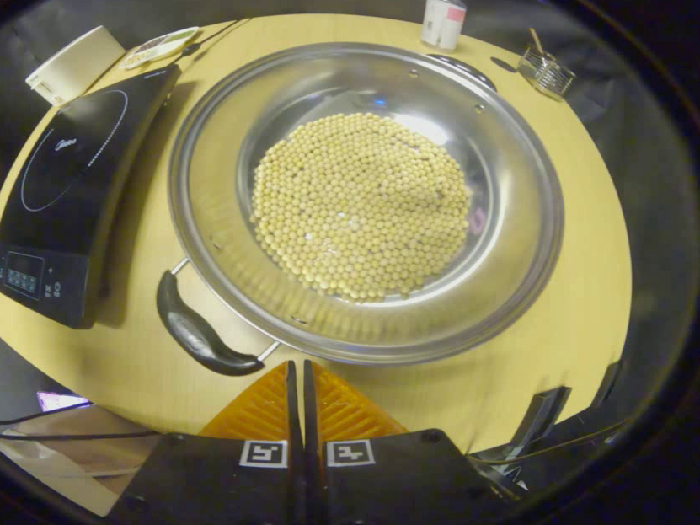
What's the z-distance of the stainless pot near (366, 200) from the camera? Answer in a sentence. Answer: It's 8.5 in away.
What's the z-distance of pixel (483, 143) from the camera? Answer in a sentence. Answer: It's 8.2 in away.
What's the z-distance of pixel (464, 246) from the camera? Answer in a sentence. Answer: It's 8.3 in away.
